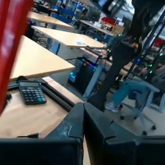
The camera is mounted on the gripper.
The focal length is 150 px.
Any idea how wide the calculator near [31, 93] is?
12.0 centimetres
From where this photo was taken, how far away is the calculator near [31, 93]?
76.1 centimetres
